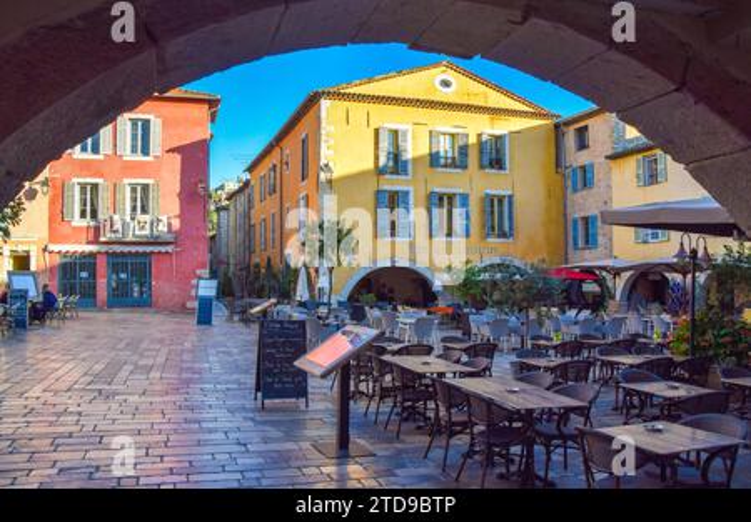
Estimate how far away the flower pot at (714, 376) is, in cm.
757.4
